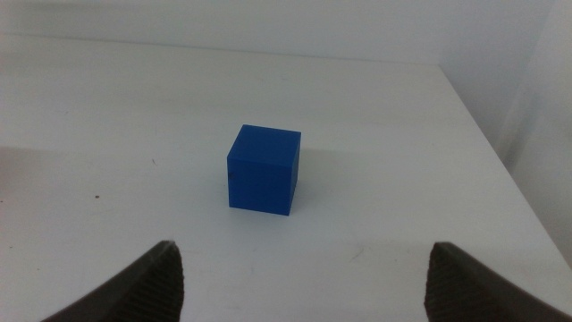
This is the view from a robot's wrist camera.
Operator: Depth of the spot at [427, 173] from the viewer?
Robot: ~38.1 cm
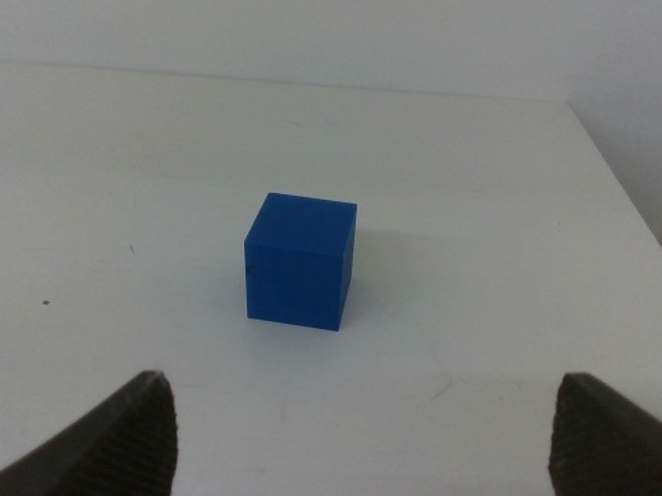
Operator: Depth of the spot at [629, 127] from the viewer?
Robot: ~62.6 cm
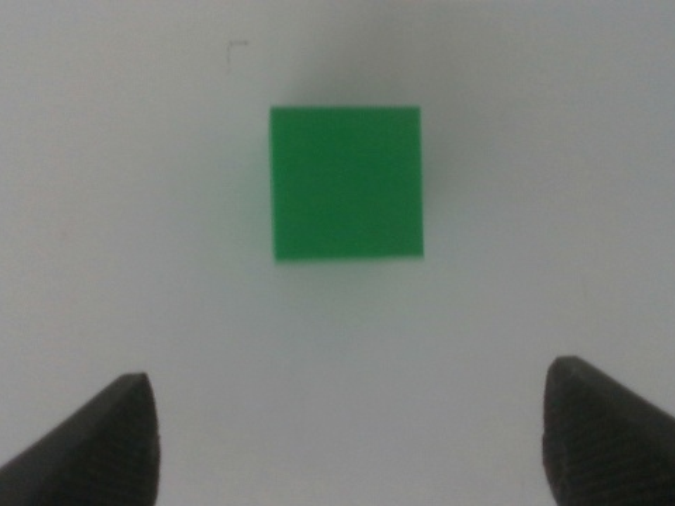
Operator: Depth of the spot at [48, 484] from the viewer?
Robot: ~8.1 cm
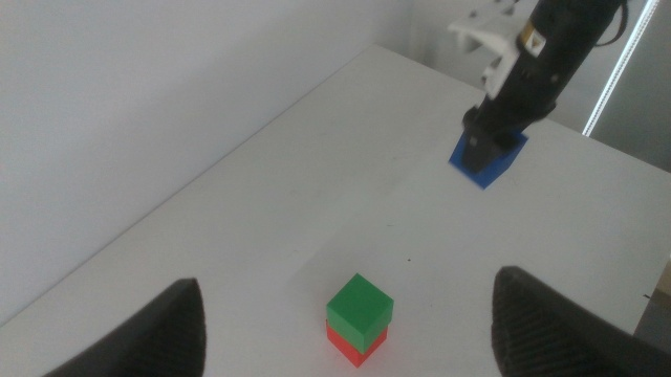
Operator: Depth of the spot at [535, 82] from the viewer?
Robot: ~40.0 cm
